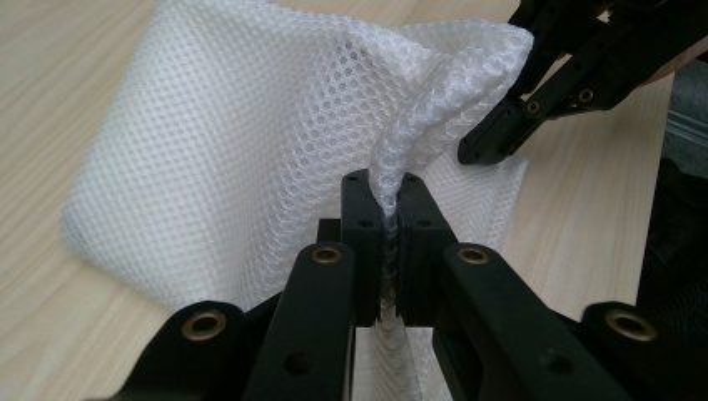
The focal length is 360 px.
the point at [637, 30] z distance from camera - 13.5 cm
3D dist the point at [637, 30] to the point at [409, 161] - 10.8 cm
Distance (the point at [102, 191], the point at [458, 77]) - 15.4 cm
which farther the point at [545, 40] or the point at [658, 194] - the point at [658, 194]
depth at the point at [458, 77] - 9.2 cm
